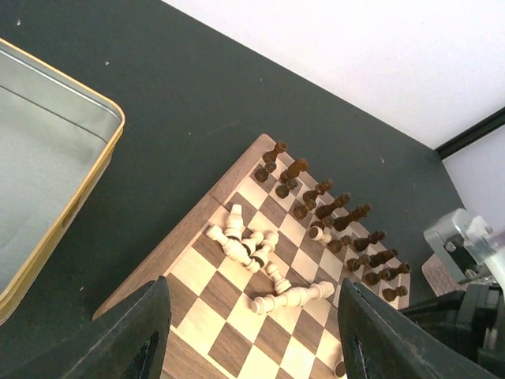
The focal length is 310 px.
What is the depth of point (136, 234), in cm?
27.2
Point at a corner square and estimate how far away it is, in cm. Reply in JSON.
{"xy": [230, 349], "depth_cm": 24.4}
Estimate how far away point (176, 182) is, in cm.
32.3
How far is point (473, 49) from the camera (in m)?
0.623
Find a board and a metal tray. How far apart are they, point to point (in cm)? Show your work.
Board: at (288, 343), depth ≈ 27.5 cm
Metal tray: at (60, 128), depth ≈ 27.7 cm
Difference across the image ≈ 28.1 cm
Depth difference = 27.7 - 27.5 = 0.2 cm
Straight-line distance = sqrt(difference across the image^2 + depth difference^2) = sqrt(28.1^2 + 0.2^2) = 28.1 cm
